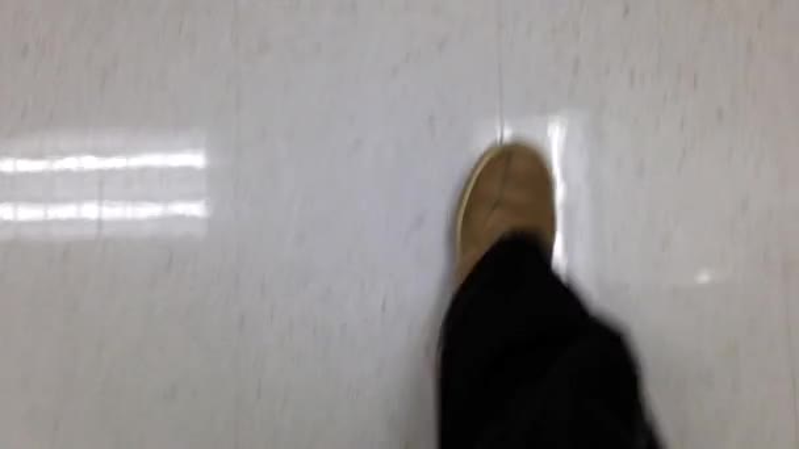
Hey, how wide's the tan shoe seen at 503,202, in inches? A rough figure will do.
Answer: Best guess: 4 in.
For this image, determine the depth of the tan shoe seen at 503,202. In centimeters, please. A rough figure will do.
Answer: Somewhere near 161 cm.
